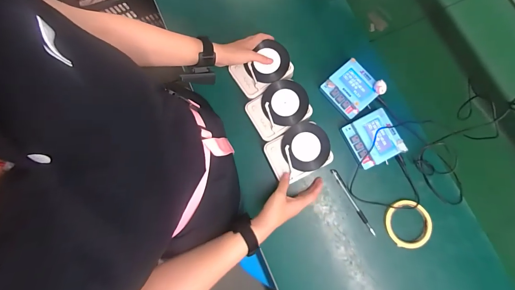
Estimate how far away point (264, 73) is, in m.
0.591
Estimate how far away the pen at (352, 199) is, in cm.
58.1
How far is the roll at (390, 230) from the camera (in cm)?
56.4
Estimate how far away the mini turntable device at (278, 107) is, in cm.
59.0
